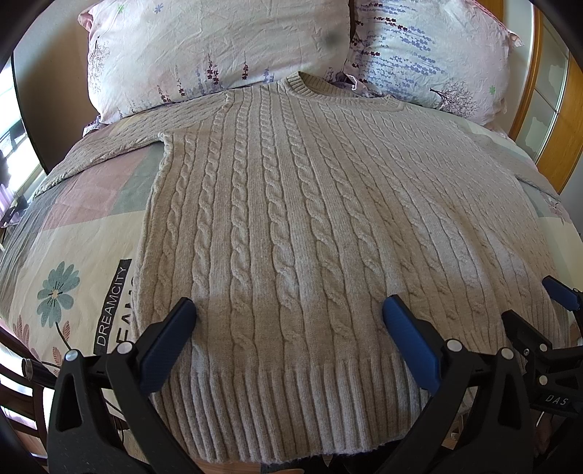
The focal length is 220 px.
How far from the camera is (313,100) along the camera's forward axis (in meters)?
0.284

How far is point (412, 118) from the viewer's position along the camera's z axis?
27.4 cm

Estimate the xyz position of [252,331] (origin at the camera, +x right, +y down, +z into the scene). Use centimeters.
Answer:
(-1.7, 4.4, 10.0)

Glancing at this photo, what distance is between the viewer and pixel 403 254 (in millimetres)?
124

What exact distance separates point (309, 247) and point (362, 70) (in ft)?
1.310

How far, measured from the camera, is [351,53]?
296 mm

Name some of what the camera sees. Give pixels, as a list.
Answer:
- patchwork quilt (73,237)
- beige cable-knit sweater (291,218)

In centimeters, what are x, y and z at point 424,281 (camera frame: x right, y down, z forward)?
(8.0, 2.5, 11.3)

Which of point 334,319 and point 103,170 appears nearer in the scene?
point 334,319

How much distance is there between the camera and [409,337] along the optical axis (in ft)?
0.254

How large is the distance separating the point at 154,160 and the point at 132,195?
0.056 meters

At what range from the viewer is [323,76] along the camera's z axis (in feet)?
1.101

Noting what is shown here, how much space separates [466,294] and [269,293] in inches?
4.82

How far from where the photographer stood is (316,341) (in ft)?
0.318

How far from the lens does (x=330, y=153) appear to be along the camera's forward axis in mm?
190

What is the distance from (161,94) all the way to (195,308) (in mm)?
418

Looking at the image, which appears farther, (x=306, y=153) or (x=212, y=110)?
(x=212, y=110)

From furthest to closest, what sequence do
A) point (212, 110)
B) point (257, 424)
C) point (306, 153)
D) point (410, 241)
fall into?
point (212, 110) → point (306, 153) → point (410, 241) → point (257, 424)
